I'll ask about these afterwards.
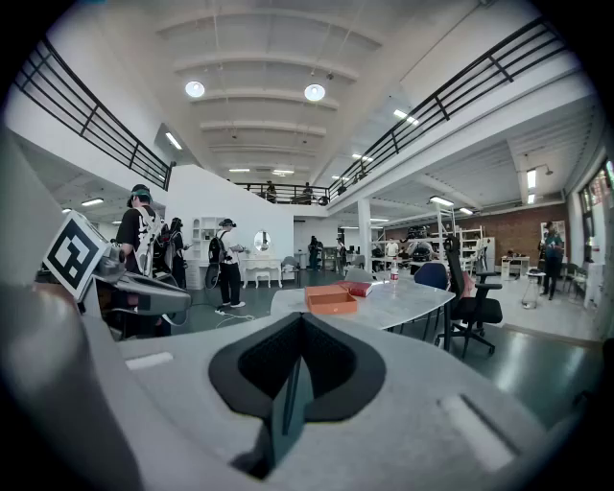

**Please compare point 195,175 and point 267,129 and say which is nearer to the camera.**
Point 195,175.

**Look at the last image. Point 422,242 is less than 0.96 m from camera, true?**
No.

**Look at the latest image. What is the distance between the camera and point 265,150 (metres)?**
~5.63 m.

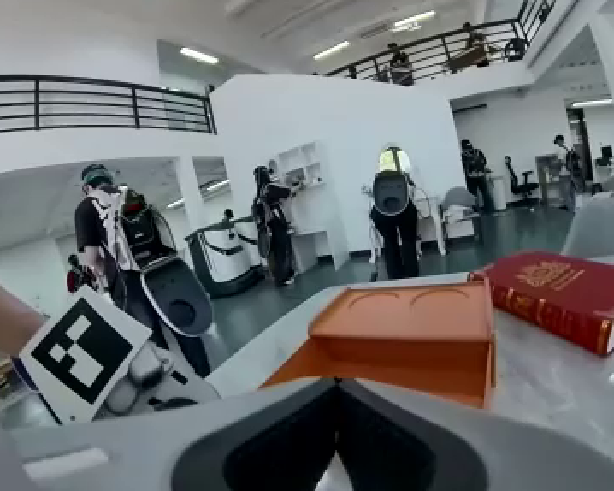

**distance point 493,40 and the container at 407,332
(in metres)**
~5.75 m.

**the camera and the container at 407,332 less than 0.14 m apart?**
No.

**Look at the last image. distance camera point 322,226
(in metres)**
~3.84 m.

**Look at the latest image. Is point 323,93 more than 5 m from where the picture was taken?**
No.

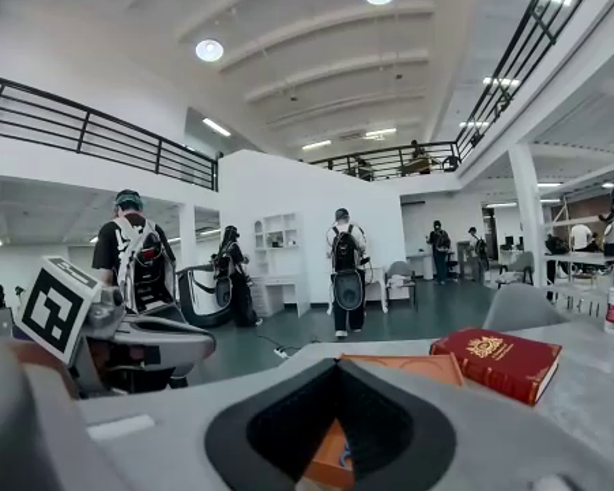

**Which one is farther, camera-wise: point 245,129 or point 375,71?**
Point 245,129.

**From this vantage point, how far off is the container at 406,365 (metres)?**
~0.34 m.

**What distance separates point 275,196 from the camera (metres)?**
~4.07 m.

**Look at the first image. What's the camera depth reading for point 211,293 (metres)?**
~2.96 m.

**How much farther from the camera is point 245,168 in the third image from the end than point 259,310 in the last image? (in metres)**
2.26 m.

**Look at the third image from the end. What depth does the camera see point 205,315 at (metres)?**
~1.91 m.

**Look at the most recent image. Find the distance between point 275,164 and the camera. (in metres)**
~4.13 m.

